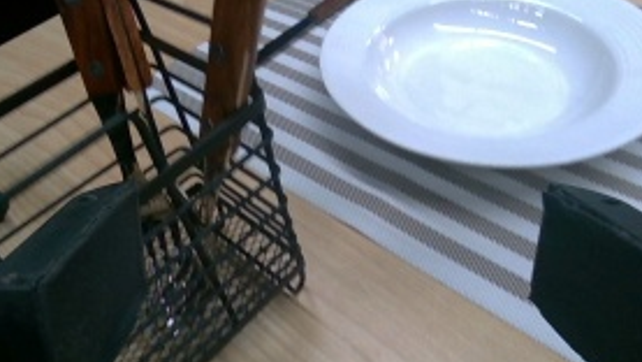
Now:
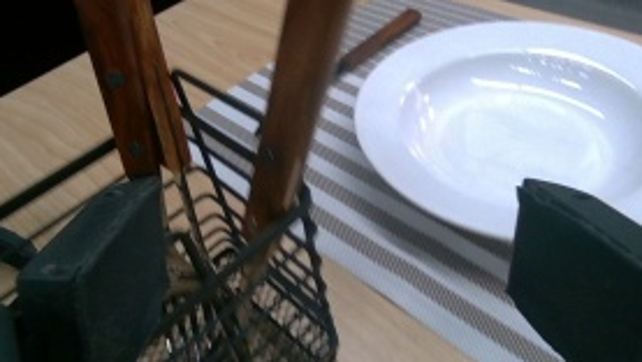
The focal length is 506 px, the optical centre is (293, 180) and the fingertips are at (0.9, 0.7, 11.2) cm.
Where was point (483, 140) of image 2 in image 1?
[444, 79]
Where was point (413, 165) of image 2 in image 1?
[377, 104]
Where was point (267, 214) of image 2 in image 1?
[221, 114]
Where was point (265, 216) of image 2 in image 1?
[219, 116]
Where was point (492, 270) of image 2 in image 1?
[453, 198]
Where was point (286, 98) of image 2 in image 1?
out of view
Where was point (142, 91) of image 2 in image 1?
[100, 11]
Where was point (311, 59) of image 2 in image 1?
out of view
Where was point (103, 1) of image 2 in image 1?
out of view
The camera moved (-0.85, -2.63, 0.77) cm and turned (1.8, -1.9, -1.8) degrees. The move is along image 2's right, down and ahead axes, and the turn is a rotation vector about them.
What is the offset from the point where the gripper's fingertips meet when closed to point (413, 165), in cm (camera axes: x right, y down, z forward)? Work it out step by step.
Match in image 1: (377, 104)
Lens distortion: small
With the camera's turn undone = (377, 104) rotated by (-1.8, 1.9, 1.8) degrees = (396, 123)
Disparity in y = 123 - 165 = -42 px
Pixels from centre = 123 - 180 = -57 px
Depth = (focal length * move down - pixels from centre * move ahead) / disparity = (506 * (-2.63) - (-57) * 0.77) / (-42) = (-1330.78 - (-43.89)) / (-42) = -1286.89 / (-42) = 30.6 cm
Right of the camera = (x - centre x) * depth / focal length = (413 - 293) * 30.6 / 506 = 7.3 cm
Down from the camera = (y - centre y) * depth / focal length = (165 - 180) * 30.6 / 506 = -0.9 cm
From the fingertips = (right, down, depth) - fingertips = (7.3, -0.9, 30.6) - (0.9, 0.7, 11.2) = (6.4, -1.6, 19.4) cm
Between the fingers? no
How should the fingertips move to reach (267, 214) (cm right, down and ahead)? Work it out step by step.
Match in image 1: (221, 114)
Lens distortion: small
With the camera's turn undone = (221, 114) rotated by (-1.8, 1.9, 1.8) degrees = (240, 128)
Disparity in y = 128 - 214 = -86 px
Pixels from centre = 128 - 180 = -52 px
Depth = (focal length * move down - pixels from centre * move ahead) / disparity = (506 * (-2.63) - (-52) * 0.77) / (-86) = (-1330.78 - (-40.04)) / (-86) = -1290.74 / (-86) = 15.0 cm
Right of the camera = (x - centre x) * depth / focal length = (267 - 293) * 15.0 / 506 = -0.8 cm
Down from the camera = (y - centre y) * depth / focal length = (214 - 180) * 15.0 / 506 = 1.0 cm
From the fingertips = (right, down, depth) - fingertips = (-0.8, 1.0, 15.0) - (0.9, 0.7, 11.2) = (-1.7, 0.3, 3.8) cm
Between the fingers? no
